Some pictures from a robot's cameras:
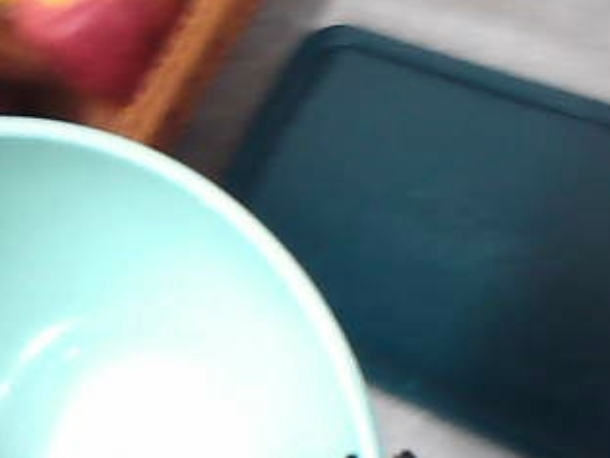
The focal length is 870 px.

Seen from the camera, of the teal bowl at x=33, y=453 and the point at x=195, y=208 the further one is the teal bowl at x=33, y=453.
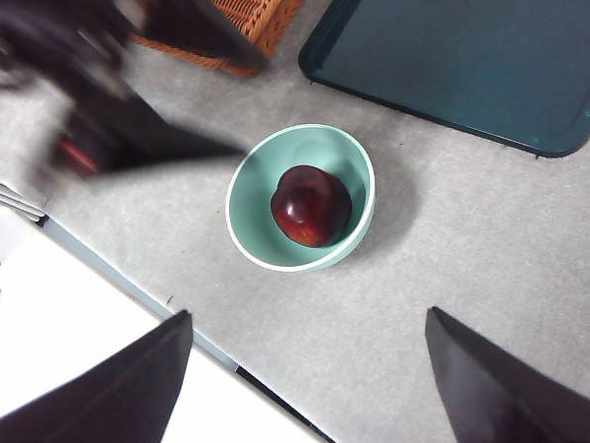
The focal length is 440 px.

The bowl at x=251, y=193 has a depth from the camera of 0.380 m.
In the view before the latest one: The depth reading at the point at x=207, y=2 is 0.402 m.
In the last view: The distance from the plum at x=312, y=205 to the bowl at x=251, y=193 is 0.080 m.
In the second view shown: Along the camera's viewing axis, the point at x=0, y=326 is 0.479 m out.
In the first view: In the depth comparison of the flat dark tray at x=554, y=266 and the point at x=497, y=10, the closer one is the flat dark tray at x=554, y=266.
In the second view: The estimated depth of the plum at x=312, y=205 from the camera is 0.319 m.
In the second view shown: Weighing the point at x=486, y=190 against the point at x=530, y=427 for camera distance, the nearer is the point at x=530, y=427.
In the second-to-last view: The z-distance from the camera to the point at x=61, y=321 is 0.179 m.
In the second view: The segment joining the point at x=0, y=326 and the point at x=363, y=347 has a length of 0.391 m.
